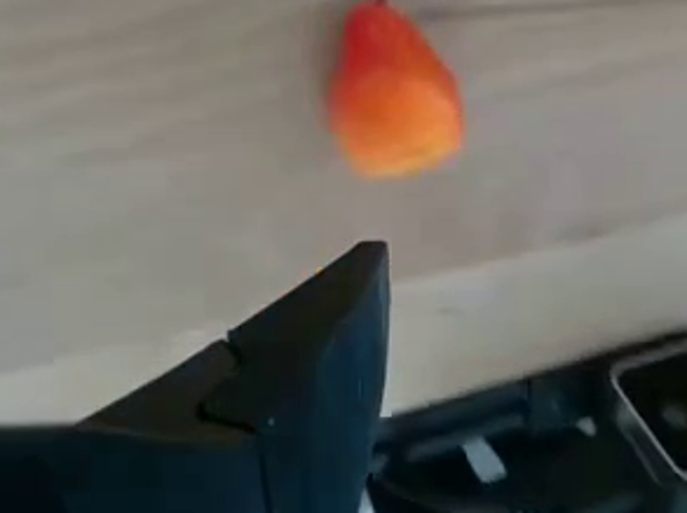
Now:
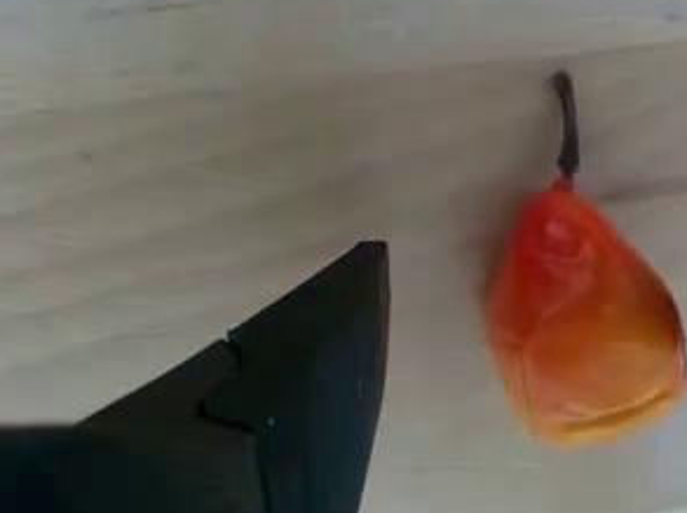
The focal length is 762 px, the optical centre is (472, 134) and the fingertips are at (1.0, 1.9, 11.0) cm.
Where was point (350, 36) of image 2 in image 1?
out of view
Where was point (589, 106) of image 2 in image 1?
out of view
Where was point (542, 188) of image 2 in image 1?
[364, 6]
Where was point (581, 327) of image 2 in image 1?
[395, 102]
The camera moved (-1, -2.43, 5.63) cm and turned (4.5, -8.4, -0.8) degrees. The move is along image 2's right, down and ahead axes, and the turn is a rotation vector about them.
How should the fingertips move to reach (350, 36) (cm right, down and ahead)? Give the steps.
Match in image 1: out of view, so can't triangulate
Depth ≈ 11.1 cm
Right of the camera = (x - centre x) · depth / focal length = (350 - 472) · 11.1 / 762 = -1.8 cm
Down from the camera = (y - centre y) · depth / focal length = (36 - 134) · 11.1 / 762 = -1.4 cm
Offset = (right, down, depth) - fingertips = (-1.8, -1.4, 11.1) - (1.0, 1.9, 11.0) = (-2.8, -3.3, 0.1) cm
If I closed now, would that point be between the fingertips? no
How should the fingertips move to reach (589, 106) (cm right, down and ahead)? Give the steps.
Match in image 1: out of view, so can't triangulate
Depth ≈ 12.5 cm
Right of the camera = (x - centre x) · depth / focal length = (589 - 472) · 12.5 / 762 = 1.9 cm
Down from the camera = (y - centre y) · depth / focal length = (106 - 134) · 12.5 / 762 = -0.5 cm
Offset = (right, down, depth) - fingertips = (1.9, -0.5, 12.5) - (1.0, 1.9, 11.0) = (0.9, -2.4, 1.5) cm
If I closed now, would that point be between the fingertips? no
